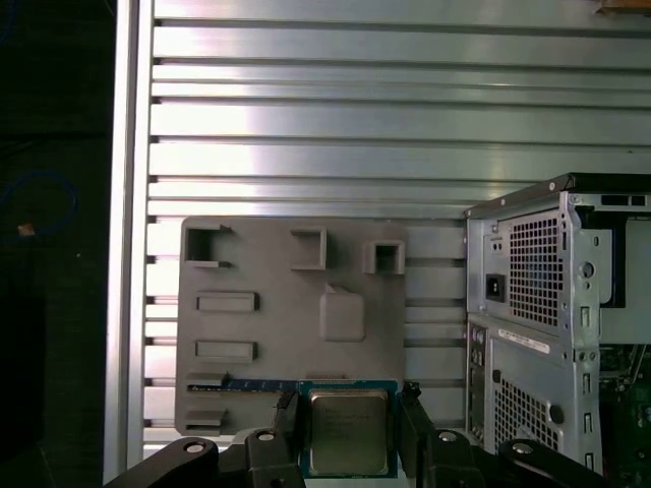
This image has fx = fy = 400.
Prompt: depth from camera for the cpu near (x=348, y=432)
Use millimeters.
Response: 150 mm

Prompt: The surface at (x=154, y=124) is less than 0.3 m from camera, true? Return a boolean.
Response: False

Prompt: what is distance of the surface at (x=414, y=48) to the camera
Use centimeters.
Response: 40.8 cm

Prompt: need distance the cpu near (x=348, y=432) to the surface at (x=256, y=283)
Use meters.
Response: 0.255 m

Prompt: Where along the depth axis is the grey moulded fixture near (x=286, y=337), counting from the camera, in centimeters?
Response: 38.9 cm

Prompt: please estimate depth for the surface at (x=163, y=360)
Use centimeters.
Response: 39.3 cm

